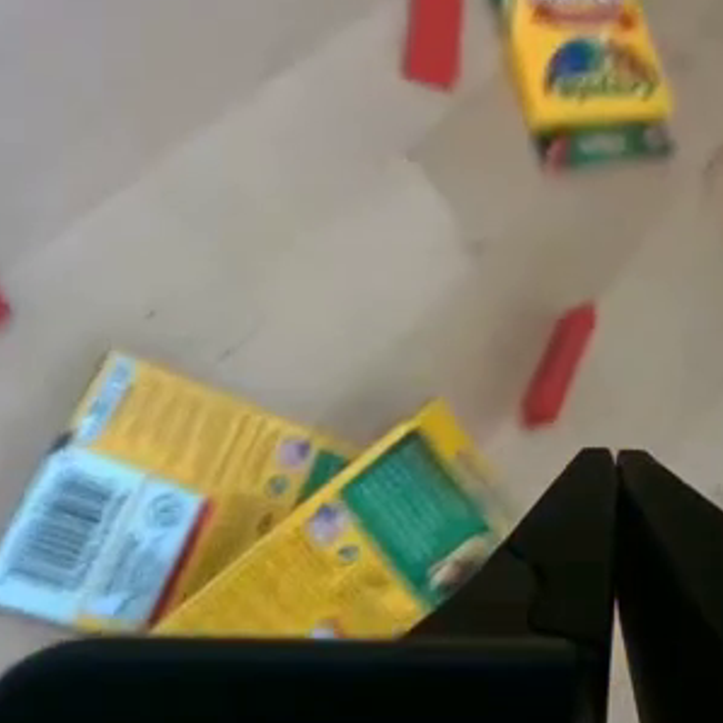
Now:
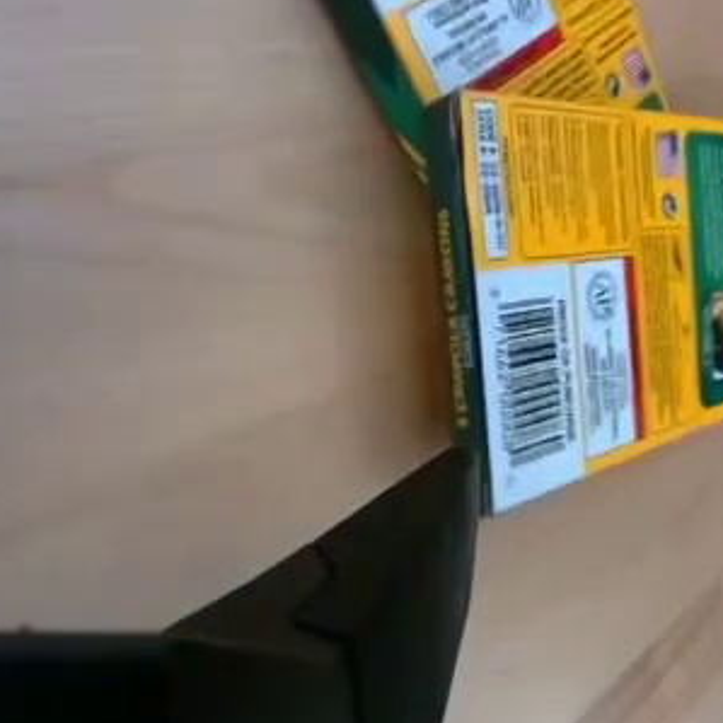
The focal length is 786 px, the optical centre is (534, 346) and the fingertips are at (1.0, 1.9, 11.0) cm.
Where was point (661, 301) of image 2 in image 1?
[373, 621]
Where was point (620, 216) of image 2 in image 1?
[302, 601]
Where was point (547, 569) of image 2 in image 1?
out of view
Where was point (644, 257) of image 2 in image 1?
[342, 605]
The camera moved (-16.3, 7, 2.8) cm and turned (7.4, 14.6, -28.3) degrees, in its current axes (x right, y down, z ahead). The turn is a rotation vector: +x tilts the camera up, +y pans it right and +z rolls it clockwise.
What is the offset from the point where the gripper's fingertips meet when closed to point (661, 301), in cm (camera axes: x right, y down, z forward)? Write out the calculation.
In image 1: (373, 621)
Lens distortion: small
Corrected for the turn = (373, 621) rotated by (-7.4, -14.6, 28.3) degrees = (-23, 592)
Shift in x = -23 - 661 = -684 px
Pixels from centre = -23 - 534 = -557 px
Depth = (focal length * move right - pixels from centre * move ahead) / shift = (786 * (-16.3) - (-557) * 2.8) / (-684) = (-12811.8 - (-1559.6)) / (-684) = -11252.2 / (-684) = 16.5 cm
Right of the camera = (x - centre x) * depth / focal length = (661 - 534) * 16.5 / 786 = 2.7 cm
Down from the camera = (y - centre y) * depth / focal length = (301 - 346) * 16.5 / 786 = -0.9 cm
Offset = (right, down, depth) - fingertips = (2.7, -0.9, 16.5) - (1.0, 1.9, 11.0) = (1.7, -2.8, 5.5) cm
Between the fingers? no
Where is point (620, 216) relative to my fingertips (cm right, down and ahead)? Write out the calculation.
In image 1: (302, 601)
Lens distortion: small
Corrected for the turn = (302, 601) rotated by (-7.4, -14.6, 28.3) degrees = (-93, 535)
Shift in x = -93 - 620 = -713 px
Pixels from centre = -93 - 534 = -627 px
Depth = (focal length * move right - pixels from centre * move ahead) / shift = (786 * (-16.3) - (-627) * 2.8) / (-713) = (-12811.8 - (-1755.6)) / (-713) = -11056.2 / (-713) = 15.5 cm
Right of the camera = (x - centre x) * depth / focal length = (620 - 534) * 15.5 / 786 = 1.7 cm
Down from the camera = (y - centre y) * depth / focal length = (216 - 346) * 15.5 / 786 = -2.6 cm
Offset = (right, down, depth) - fingertips = (1.7, -2.6, 15.5) - (1.0, 1.9, 11.0) = (0.7, -4.5, 4.5) cm
Between the fingers? no
